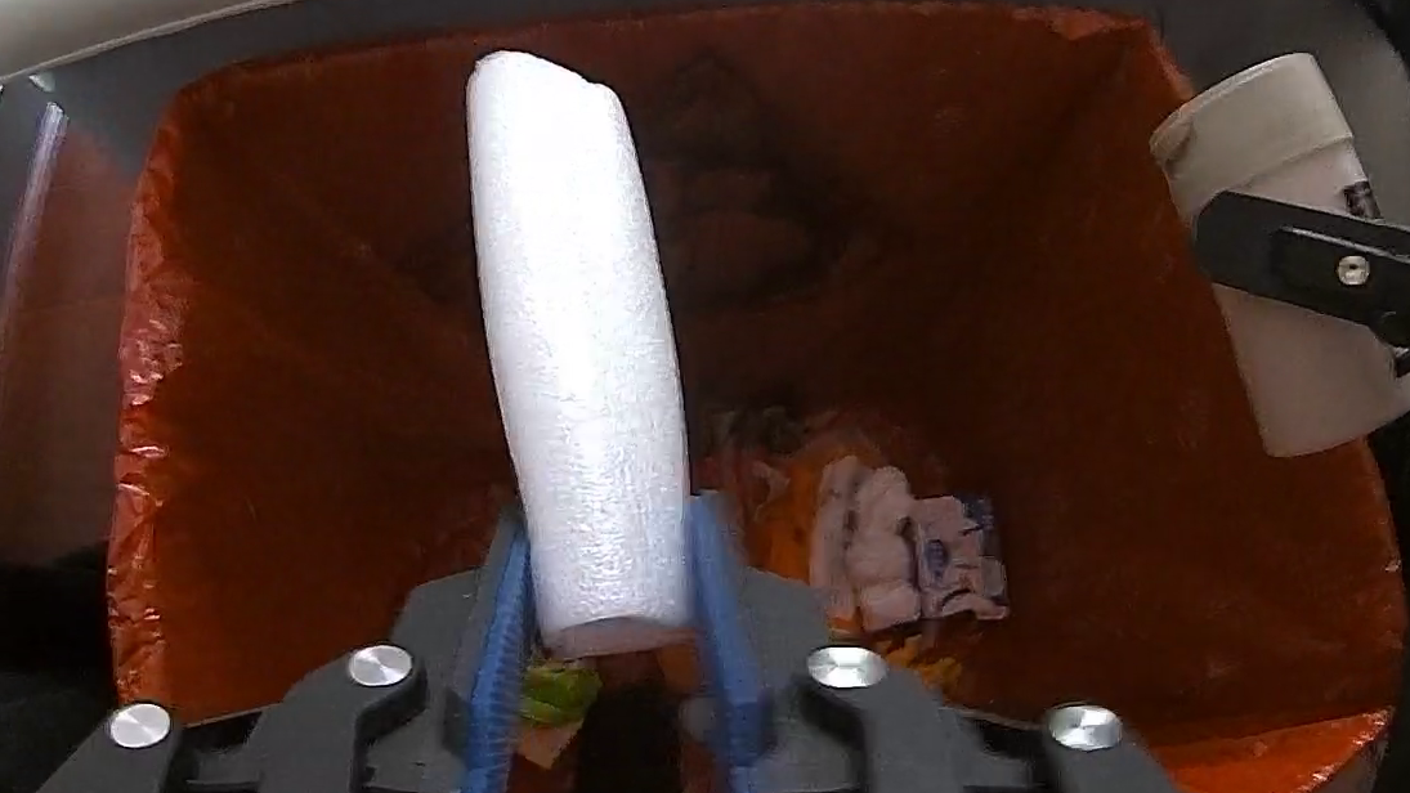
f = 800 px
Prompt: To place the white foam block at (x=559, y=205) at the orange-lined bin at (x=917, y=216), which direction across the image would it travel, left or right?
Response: right

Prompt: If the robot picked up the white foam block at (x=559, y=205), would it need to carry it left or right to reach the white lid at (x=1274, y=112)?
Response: right

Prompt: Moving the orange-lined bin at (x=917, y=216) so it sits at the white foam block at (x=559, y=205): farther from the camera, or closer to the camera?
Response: closer

